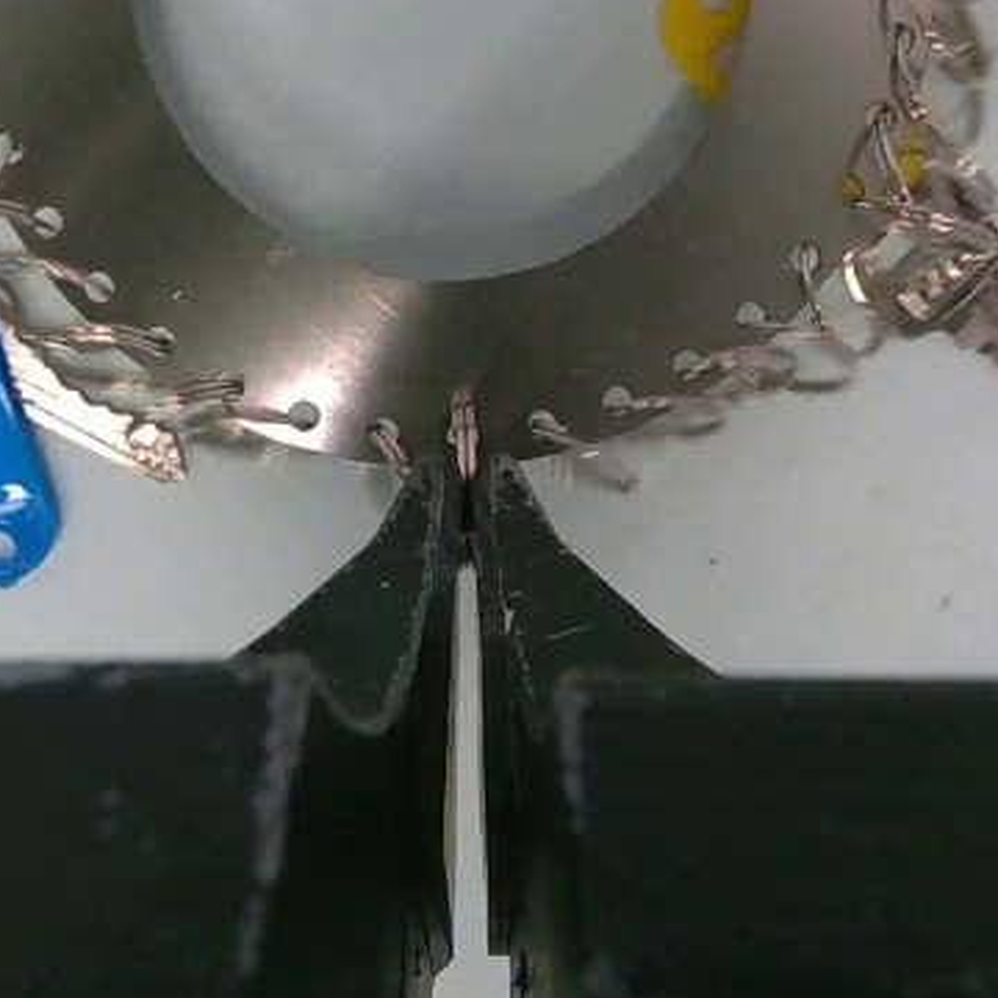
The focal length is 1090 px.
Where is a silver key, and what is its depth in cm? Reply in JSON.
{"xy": [137, 444], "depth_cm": 17.3}
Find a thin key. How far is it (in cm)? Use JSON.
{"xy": [993, 325], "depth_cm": 18.1}
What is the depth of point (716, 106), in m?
0.173
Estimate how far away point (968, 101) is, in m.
0.172
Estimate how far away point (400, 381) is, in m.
0.169
